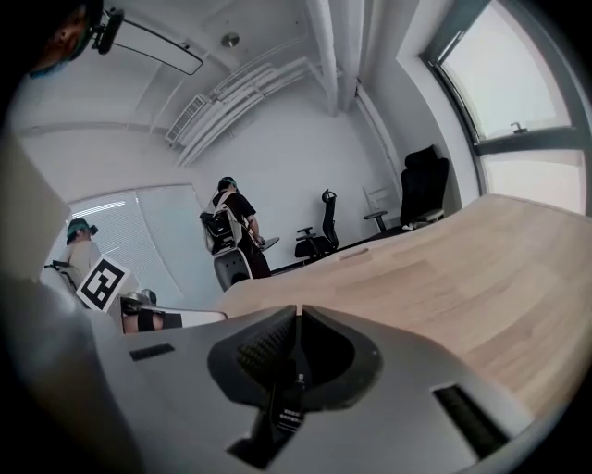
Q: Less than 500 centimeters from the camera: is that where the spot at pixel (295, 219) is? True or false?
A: true
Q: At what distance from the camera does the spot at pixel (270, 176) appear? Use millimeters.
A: 2172 millimeters
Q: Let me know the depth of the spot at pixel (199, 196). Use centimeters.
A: 240.8 centimeters
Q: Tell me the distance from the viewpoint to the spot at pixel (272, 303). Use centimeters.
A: 44.4 centimeters
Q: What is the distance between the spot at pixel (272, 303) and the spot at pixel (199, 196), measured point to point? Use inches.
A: 114.9 inches
